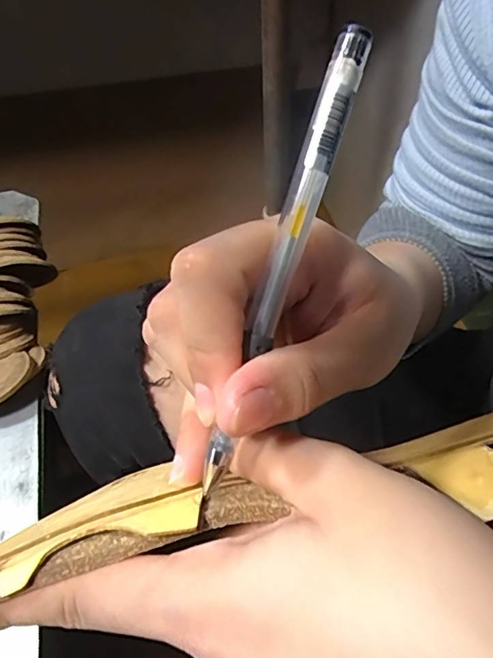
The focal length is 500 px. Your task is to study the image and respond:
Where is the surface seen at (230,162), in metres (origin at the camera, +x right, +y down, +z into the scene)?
(-0.043, -0.443, 1.315)

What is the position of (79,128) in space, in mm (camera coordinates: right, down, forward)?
(-394, -473, 1155)

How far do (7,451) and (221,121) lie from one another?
115.6cm

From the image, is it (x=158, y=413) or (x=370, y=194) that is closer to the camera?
(x=158, y=413)

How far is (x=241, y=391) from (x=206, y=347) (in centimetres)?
1.6

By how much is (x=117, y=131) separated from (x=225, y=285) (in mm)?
1203

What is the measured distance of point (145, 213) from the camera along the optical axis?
125.5 centimetres

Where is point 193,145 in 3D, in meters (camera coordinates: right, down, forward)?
(-0.138, -0.478, 1.284)

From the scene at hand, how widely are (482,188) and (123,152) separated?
1072 millimetres

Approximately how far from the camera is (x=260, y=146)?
53.11 inches

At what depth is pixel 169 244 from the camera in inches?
51.31

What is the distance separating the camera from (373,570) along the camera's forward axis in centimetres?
11.3

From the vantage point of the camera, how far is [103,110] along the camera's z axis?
1.164 meters

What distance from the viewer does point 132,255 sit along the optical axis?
4.117ft

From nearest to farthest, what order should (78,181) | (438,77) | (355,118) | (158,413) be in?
(438,77)
(158,413)
(355,118)
(78,181)

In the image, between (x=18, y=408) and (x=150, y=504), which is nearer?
(x=150, y=504)

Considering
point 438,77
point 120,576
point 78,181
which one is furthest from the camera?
point 78,181

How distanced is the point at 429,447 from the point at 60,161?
3.796 ft

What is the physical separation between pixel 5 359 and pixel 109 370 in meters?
0.112

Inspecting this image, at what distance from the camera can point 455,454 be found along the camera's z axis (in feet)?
0.578

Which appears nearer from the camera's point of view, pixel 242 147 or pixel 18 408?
pixel 18 408

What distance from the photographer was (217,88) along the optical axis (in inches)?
50.96

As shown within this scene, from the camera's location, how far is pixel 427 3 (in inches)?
28.26
